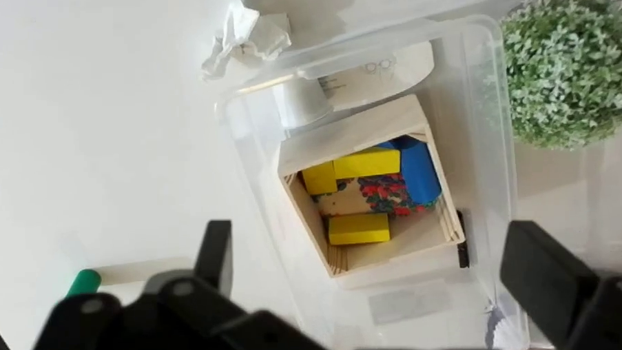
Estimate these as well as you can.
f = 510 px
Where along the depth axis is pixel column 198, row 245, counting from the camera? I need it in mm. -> 560 mm
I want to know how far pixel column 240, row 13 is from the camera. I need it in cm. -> 40.8 cm
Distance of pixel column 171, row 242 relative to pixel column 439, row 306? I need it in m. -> 0.325 m
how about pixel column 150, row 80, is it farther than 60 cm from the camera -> no
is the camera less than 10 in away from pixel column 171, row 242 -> no
